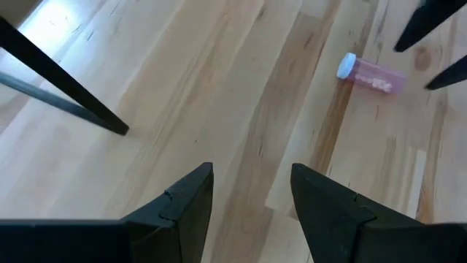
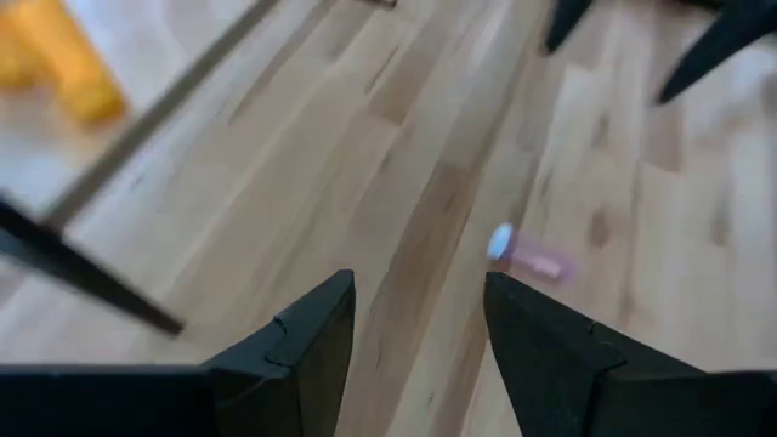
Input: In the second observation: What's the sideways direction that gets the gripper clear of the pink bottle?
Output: Left
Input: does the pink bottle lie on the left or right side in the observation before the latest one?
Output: Right
